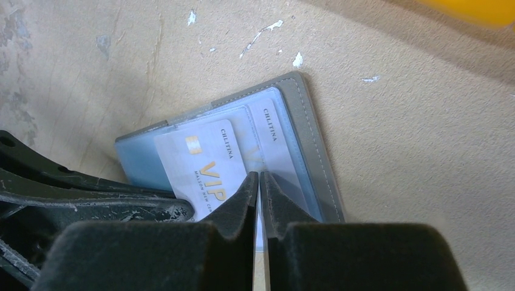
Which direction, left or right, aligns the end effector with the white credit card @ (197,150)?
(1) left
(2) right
1
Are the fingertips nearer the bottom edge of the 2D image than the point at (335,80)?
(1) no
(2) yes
2
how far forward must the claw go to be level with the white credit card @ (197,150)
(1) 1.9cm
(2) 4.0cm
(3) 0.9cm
1
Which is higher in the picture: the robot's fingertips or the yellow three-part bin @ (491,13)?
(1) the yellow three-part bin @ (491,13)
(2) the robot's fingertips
1
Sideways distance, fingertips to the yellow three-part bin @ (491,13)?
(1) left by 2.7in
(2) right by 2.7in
2
